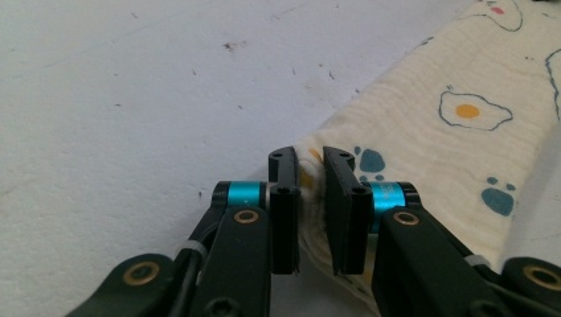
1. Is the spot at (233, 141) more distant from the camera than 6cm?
Yes
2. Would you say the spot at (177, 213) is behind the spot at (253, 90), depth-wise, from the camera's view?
No
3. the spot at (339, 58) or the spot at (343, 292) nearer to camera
The spot at (343, 292)
